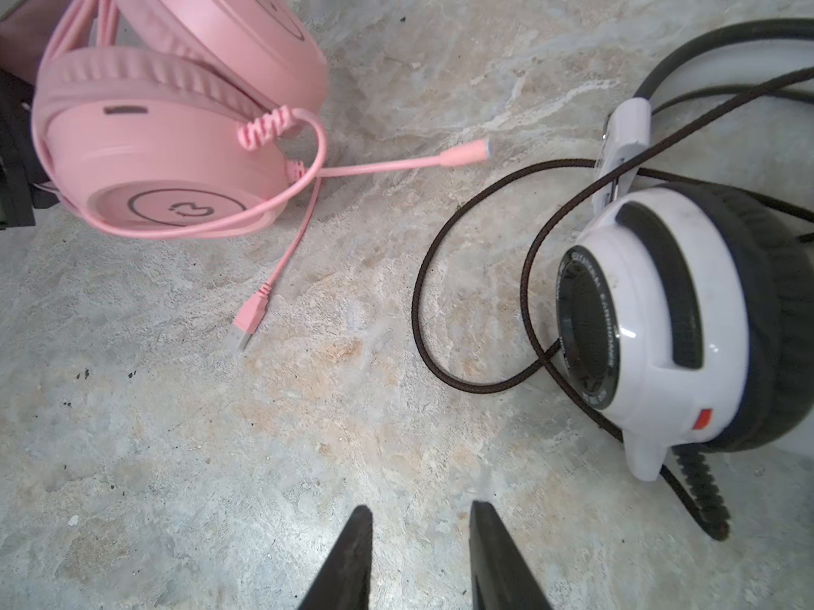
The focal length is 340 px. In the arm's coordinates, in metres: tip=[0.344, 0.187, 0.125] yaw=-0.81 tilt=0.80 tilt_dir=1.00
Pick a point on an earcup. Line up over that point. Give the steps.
Earcup: pixel (780, 282)
Going straight down, the gripper lands at: (462, 481)
Error right in the picture ≈ 0.104 m
Error up in the picture ≈ 0.060 m
Picture right, in the arm's axes = (cos(yaw), sin(yaw)) = (cos(-0.81), sin(-0.81)) = (0.689, -0.724)
Picture up, in the arm's axes = (-sin(yaw), cos(yaw)) = (0.724, 0.689)
Move = error right × picture right + error up × picture up = 0.104 × (0.689, -0.724) + 0.060 × (0.724, 0.689) = (0.115, -0.034) m
Goal = tip + move = (0.344, 0.187) + (0.115, -0.034) = (0.459, 0.153) m
Length of the move = √(0.115² + (-0.034)²) = 0.120 m
Lined up to begin with (within 0.02 m)? 0.120 ≥ 0.02, so no
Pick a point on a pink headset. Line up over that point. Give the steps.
Pink headset: pixel (159, 123)
Going straight down, the gripper lands at: (462, 481)
Error right in the picture ≈ -0.119 m
Error up in the picture ≈ 0.151 m
Picture right, in the arm's axes = (cos(yaw), sin(yaw)) = (cos(-0.81), sin(-0.81)) = (0.689, -0.724)
Picture up, in the arm's axes = (-sin(yaw), cos(yaw)) = (0.724, 0.689)
Move = error right × picture right + error up × picture up = -0.119 × (0.689, -0.724) + 0.151 × (0.724, 0.689) = (0.027, 0.190) m
Goal = tip + move = (0.344, 0.187) + (0.027, 0.190) = (0.371, 0.377) m
Length of the move = √(0.027² + 0.190²) = 0.192 m
Lined up to begin with (within 0.02 m)? 0.192 ≥ 0.02, so no
